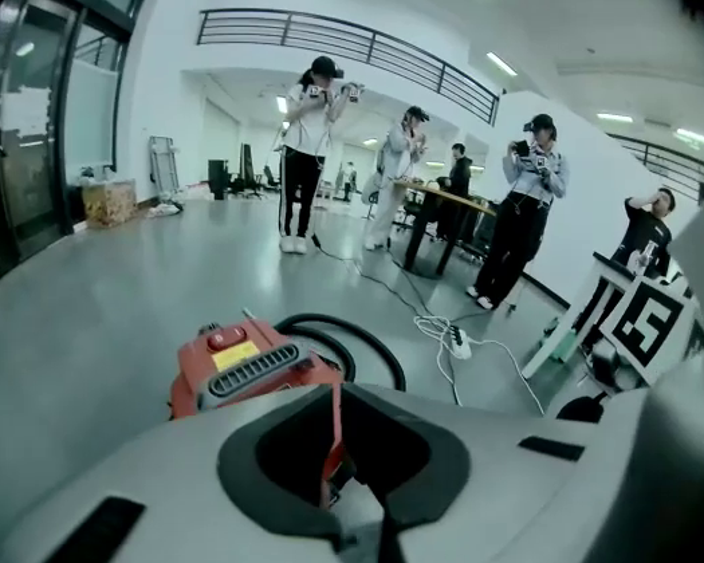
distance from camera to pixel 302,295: 1.16 m.
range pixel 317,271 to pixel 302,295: 0.36 m.
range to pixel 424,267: 2.11 m.
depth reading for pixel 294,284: 1.24 m.
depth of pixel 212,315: 0.83 m.
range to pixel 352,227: 3.08 m.
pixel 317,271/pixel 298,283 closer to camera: Pixel 298,283.
